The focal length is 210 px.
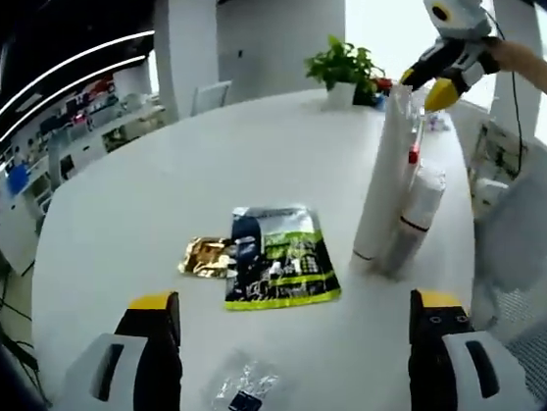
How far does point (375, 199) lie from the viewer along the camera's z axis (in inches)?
5.74

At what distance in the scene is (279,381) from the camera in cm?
12.7

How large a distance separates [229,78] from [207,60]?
0.684 meters

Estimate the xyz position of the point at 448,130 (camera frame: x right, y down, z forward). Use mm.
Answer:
(808, -352, 666)

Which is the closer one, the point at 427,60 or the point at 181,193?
the point at 427,60

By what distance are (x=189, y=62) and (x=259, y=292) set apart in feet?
9.110

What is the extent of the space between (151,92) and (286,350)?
18.265ft

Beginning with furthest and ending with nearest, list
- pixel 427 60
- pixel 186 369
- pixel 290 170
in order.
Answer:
pixel 290 170
pixel 427 60
pixel 186 369

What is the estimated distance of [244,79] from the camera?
2.684 meters

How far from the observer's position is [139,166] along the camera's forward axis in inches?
19.93

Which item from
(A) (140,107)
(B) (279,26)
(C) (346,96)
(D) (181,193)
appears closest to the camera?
(D) (181,193)

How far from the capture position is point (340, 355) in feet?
0.458

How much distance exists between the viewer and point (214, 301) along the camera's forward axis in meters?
0.195

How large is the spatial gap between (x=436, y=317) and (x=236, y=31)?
11.389 ft

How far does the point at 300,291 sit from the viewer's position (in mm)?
197

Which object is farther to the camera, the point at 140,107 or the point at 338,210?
the point at 140,107

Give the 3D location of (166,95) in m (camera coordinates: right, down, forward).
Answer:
(-1.429, -1.418, 2.179)

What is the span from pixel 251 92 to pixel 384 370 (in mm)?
3248

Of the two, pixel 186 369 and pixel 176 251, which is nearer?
pixel 186 369

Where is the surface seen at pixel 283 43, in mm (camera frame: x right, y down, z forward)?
(89, -2068, 2071)

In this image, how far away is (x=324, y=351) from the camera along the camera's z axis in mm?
145

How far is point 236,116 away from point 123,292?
31.83 inches

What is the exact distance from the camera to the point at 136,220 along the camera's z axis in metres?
0.311
